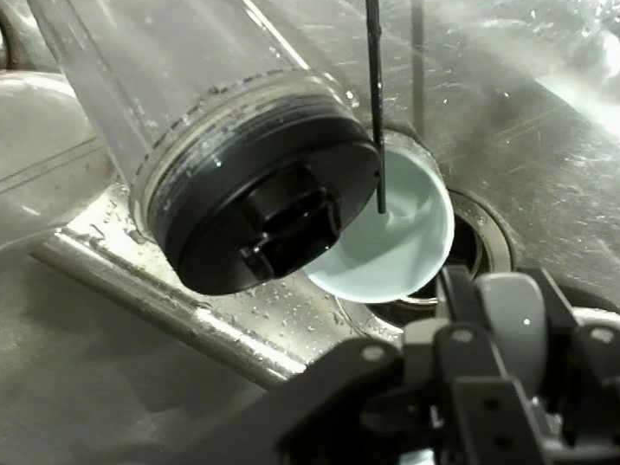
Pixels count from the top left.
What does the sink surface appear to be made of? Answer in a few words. Shiny metal, likely stainless steel
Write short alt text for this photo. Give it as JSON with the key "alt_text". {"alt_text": "A clear container with a black lid and a pale cup in a wet metal sink, with a dark gripper at the bottom edge"}
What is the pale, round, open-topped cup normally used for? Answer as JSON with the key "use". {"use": "holding liquids, such as drinks"}
Could you estimate how far the bottle seen at (198, 104) is from the camera? Measure in mm. A rough figure will do. Roughly 235 mm.
Camera distance of the surface at (189, 313)? Measure in mm. A rough figure will do. Roughly 431 mm.
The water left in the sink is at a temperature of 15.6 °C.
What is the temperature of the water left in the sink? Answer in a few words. 15.6 °C
For the surface at (59, 309) and the black lid seen at (268, 200), how much farther from the camera is the first? Measure in mm. A rough figure will do. Roughly 178 mm.
